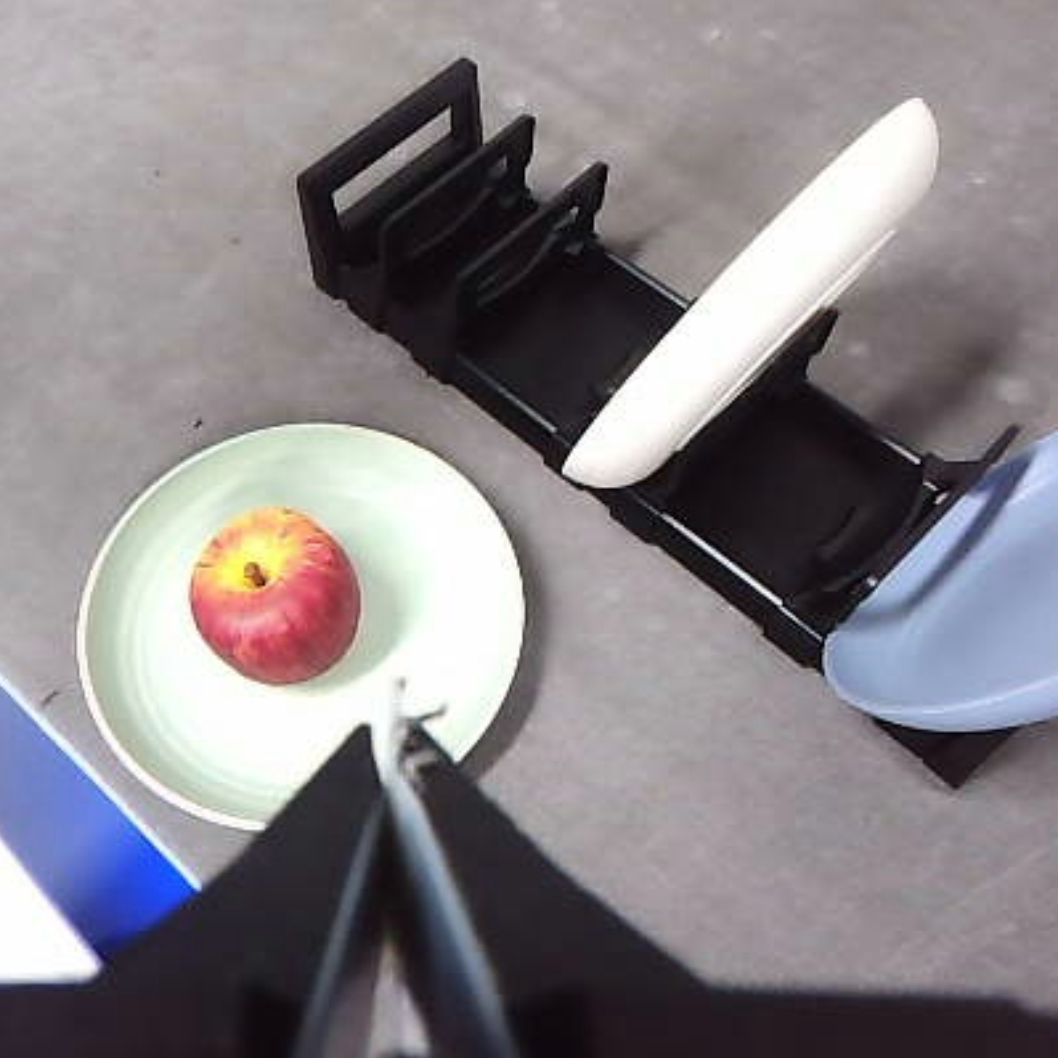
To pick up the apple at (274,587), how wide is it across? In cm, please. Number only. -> 7.5
